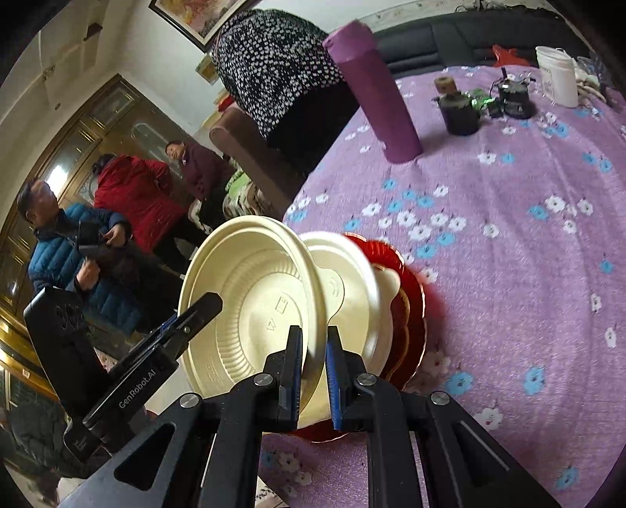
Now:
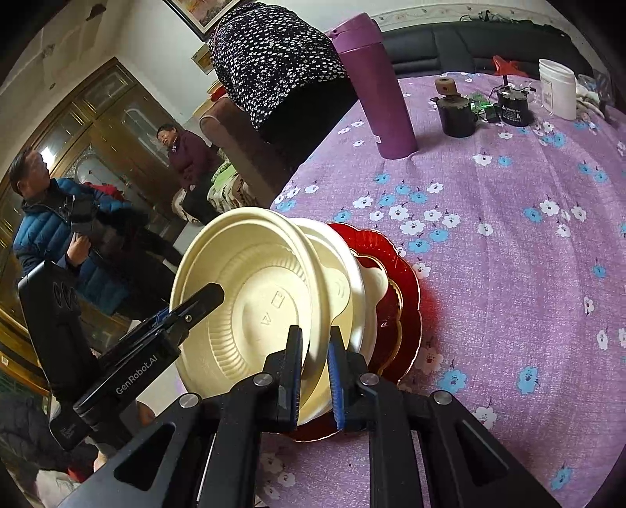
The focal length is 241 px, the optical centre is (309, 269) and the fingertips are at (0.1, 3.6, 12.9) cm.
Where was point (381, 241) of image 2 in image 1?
[388, 249]
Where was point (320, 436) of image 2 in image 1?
[332, 437]
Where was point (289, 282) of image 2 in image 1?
[291, 287]
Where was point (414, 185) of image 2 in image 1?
[420, 189]
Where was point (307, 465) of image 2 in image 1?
[323, 464]
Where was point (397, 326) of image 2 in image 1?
[405, 332]
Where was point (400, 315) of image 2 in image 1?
[407, 321]
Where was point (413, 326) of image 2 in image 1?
[418, 332]
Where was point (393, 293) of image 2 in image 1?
[400, 301]
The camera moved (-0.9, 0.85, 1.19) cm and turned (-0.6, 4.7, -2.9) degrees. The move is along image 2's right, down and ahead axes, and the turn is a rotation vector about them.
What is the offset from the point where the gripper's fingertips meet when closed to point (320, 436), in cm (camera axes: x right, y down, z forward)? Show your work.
In image 1: (332, 437)
Lens distortion: noticeable, but triangulation still works here
Without the rotation = (332, 437) rotated by (0.6, -4.7, 2.9) degrees = (304, 433)
Disparity in x = 304 - 320 = -16 px
Pixels from centre = 304 - 309 = -5 px
Depth = (focal length * move right - pixels from centre * move ahead) / disparity = (241 * (-0.9) - (-5) * 1.19) / (-16) = (-216.9 - (-5.95)) / (-16) = -210.95 / (-16) = 13.2 cm
Right of the camera: about 0.7 cm
Down from the camera: about 11.1 cm
From the fingertips = (right, down, depth) - fingertips = (0.7, 11.1, 13.2) - (0.1, 3.6, 12.9) = (0.6, 7.5, 0.3) cm
Is that point where the fingertips would close? no
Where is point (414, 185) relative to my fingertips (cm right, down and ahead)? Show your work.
In image 1: (420, 189)
Lens distortion: too large to triangulate
Estimated depth: about 27.9 cm
Right of the camera: about 13.8 cm
Down from the camera: about -11.1 cm
From the fingertips = (right, down, depth) - fingertips = (13.8, -11.1, 27.9) - (0.1, 3.6, 12.9) = (13.7, -14.7, 15.0) cm
Is that point where the fingertips would close? no
